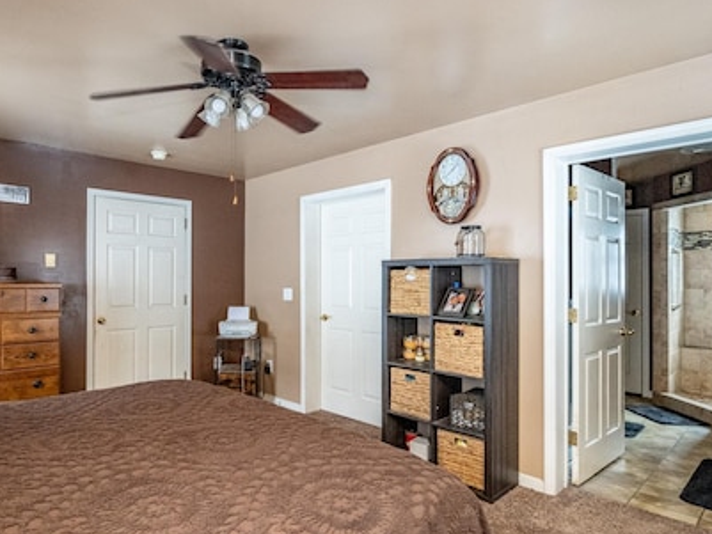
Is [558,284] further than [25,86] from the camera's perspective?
Yes

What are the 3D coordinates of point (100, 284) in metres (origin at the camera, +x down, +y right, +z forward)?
(0.16, -2.29, 3.78)

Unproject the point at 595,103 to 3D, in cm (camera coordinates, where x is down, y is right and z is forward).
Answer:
(-90, 129, 290)

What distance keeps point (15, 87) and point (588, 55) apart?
304cm

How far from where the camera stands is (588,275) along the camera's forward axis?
10.8ft

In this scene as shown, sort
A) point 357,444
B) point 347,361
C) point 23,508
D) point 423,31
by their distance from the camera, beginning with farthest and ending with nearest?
point 347,361, point 423,31, point 357,444, point 23,508

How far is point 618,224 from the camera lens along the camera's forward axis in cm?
372

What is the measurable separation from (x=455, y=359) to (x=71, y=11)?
8.85ft

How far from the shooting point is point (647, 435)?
4325mm

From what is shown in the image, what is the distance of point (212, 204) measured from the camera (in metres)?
4.68

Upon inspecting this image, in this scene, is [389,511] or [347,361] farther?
[347,361]

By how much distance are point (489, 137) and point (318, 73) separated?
1675 mm

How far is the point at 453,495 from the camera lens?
4.40 ft

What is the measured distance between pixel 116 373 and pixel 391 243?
269 centimetres

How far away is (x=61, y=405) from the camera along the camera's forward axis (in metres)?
1.72

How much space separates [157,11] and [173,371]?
3.36 metres

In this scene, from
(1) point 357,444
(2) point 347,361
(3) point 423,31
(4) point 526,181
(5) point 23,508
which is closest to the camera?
(5) point 23,508

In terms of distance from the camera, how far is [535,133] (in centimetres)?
311

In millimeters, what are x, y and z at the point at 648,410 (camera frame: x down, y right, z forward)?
(1457, 2845, 5153)

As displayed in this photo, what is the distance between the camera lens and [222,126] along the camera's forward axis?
10.7 ft

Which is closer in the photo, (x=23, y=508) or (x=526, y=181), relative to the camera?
(x=23, y=508)

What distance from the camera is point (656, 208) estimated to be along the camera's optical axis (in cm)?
551

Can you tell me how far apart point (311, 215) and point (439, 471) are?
10.8 feet
